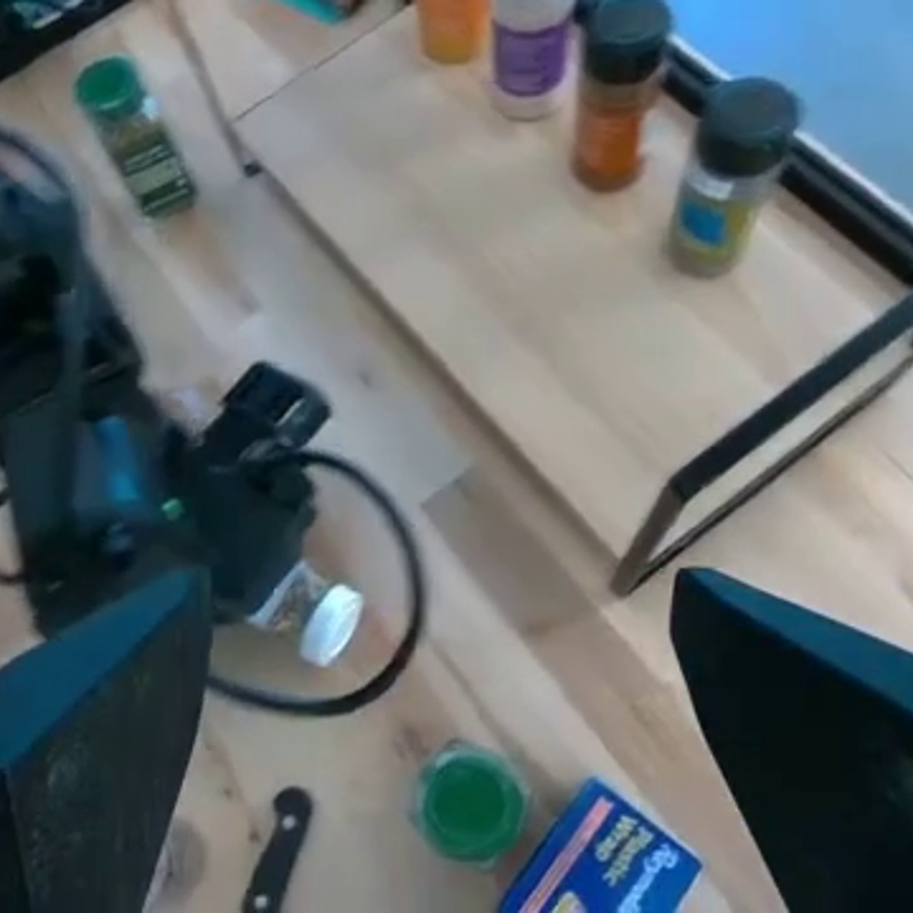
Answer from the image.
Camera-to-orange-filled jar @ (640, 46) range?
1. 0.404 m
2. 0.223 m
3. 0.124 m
1. 0.404 m
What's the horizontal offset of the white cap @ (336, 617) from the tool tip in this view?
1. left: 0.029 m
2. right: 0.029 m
1. left: 0.029 m
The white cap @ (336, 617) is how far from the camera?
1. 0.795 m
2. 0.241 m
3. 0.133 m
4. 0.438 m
4. 0.438 m
